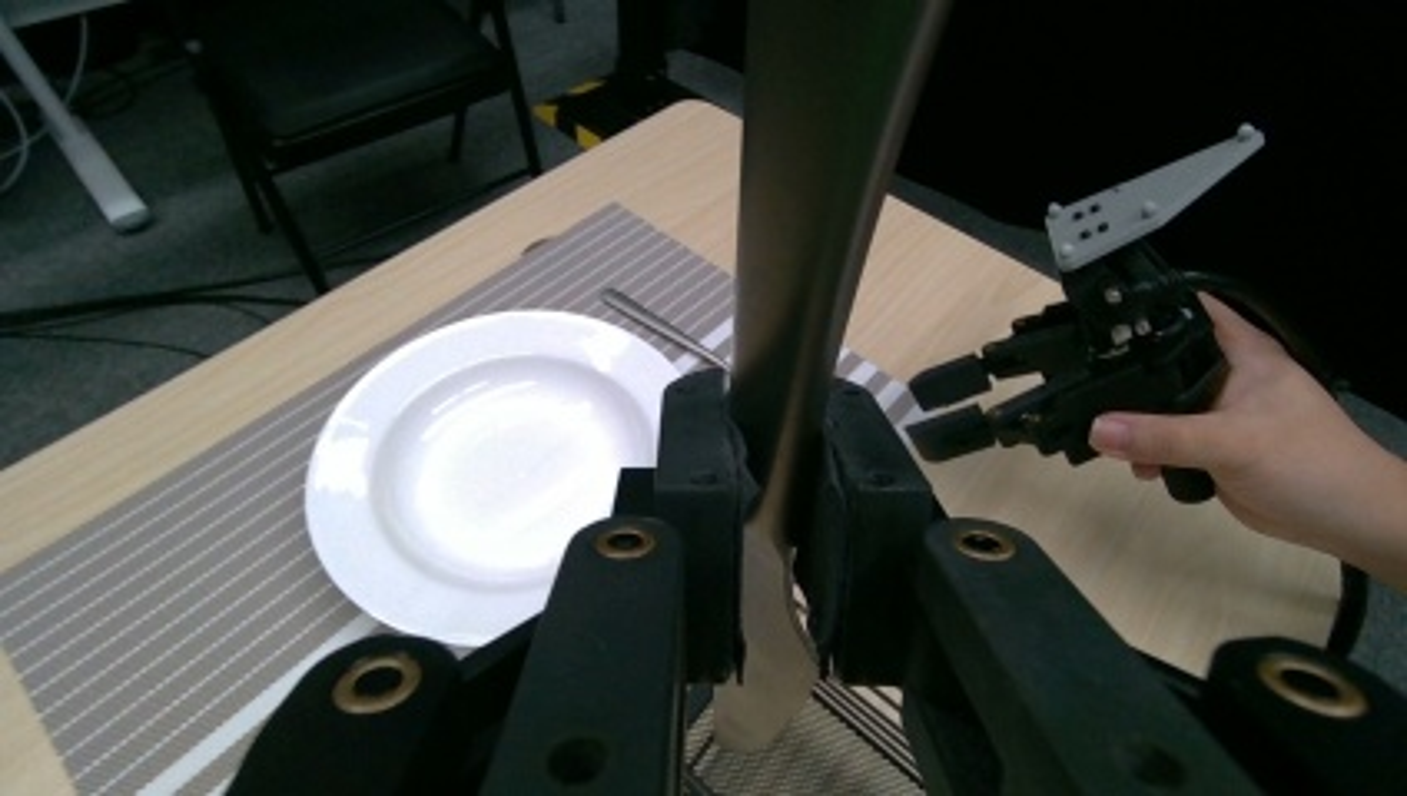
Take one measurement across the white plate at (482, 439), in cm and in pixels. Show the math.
Physical span ≈ 20.2 cm
Opposite edges: (363, 605), (583, 318)
Apparent span = sqrt((583 - 363)^2 + (605 - 318)^2) = 362 px
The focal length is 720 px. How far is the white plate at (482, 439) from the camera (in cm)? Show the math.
Distance from the camera = focal length * physical span / apparent span = 720 * 20.2 / 362 = 40.2 cm
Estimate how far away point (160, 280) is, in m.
1.35
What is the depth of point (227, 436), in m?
0.42
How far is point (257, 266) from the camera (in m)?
1.39
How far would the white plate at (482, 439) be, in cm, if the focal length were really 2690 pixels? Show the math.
Distance from the camera = focal length * physical span / apparent span = 2690 * 20.2 / 362 = 150.1 cm
